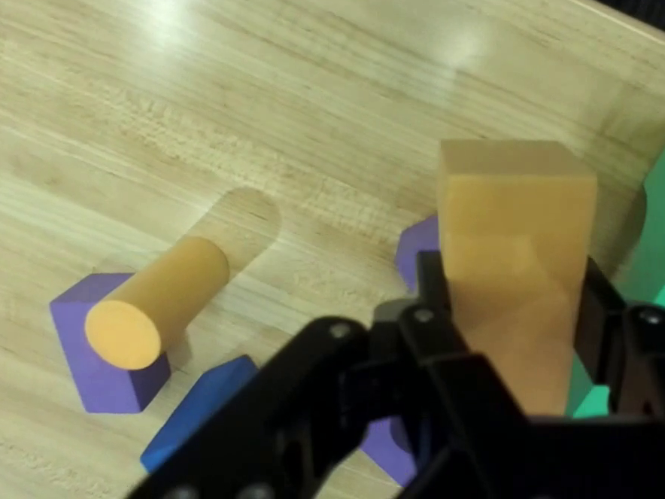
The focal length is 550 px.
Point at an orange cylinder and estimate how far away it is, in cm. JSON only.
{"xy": [138, 319], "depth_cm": 25.7}
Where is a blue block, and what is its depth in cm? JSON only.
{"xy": [222, 379], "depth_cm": 33.2}
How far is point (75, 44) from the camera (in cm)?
29.3
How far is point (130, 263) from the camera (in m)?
0.339
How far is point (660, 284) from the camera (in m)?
0.221
